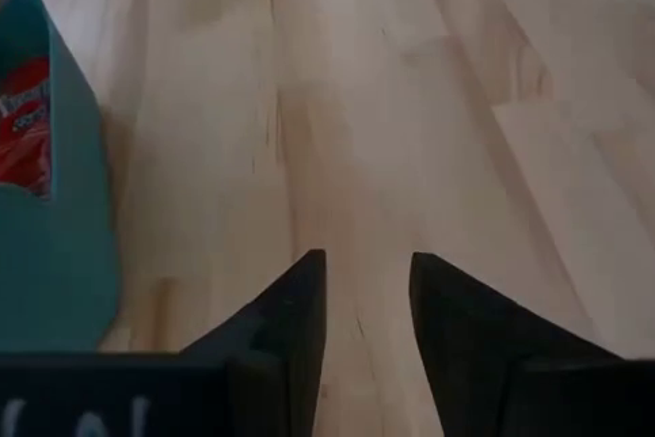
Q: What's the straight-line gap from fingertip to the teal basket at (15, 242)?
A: 0.141 meters from the fingertips.
